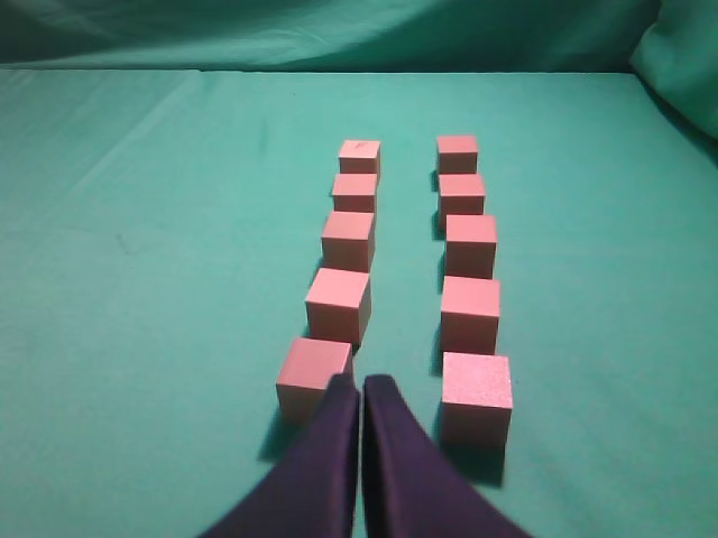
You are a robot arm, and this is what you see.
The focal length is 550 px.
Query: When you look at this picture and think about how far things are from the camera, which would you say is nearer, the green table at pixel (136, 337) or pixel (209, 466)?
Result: Pixel (209, 466)
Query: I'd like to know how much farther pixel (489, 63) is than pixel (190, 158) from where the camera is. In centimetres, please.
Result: Approx. 15.8 cm
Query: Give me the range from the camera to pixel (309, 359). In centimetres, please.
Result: Approx. 26.4 cm
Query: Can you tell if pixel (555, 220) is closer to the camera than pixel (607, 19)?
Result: Yep
